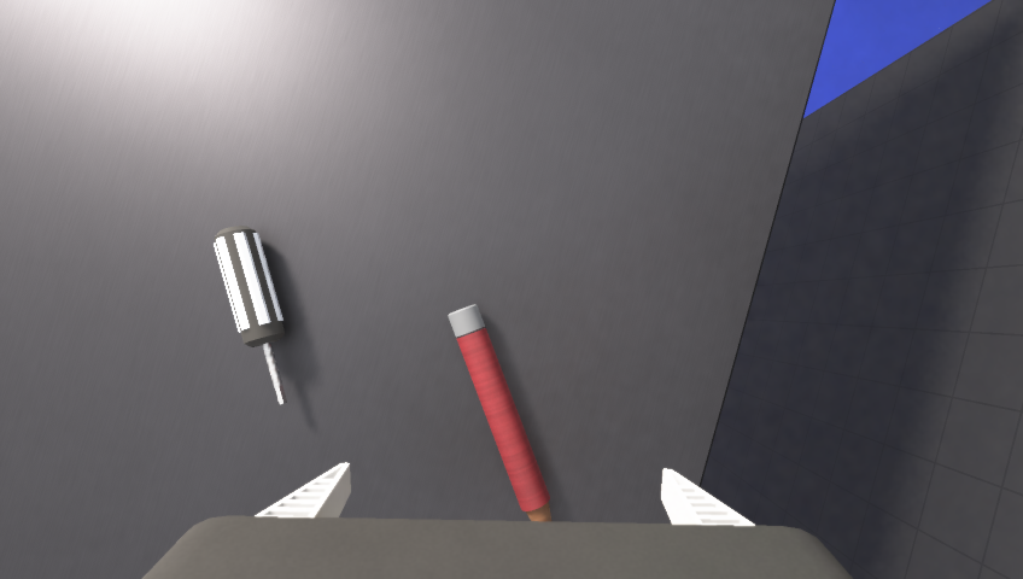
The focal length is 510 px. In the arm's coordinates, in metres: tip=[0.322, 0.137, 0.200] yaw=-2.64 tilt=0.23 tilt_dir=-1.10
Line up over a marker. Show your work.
Marker: pixel (501, 413)
Going straight down, the gripper lands at: (506, 409)
Error right in the image ≈ -0.002 m
Error up in the image ≈ -0.002 m
Image right, in the arm's axes = (cos(yaw), sin(yaw)) = (cos(-2.64), sin(-2.64)) = (-0.877, -0.481)
Image up, in the arm's axes = (-sin(yaw), cos(yaw)) = (0.481, -0.877)
Move = error right × image right + error up × image up = -0.002 × (-0.877, -0.481) + (-0.002) × (0.481, -0.877) = (0.001, 0.003) m
Goal = tip + move = (0.322, 0.137) + (0.001, 0.003) = (0.323, 0.140) m
Distance to move = √(0.001² + 0.003²) = 0.003 m
Lined up before the move (within 0.02 m)? 0.003 < 0.02, so yes
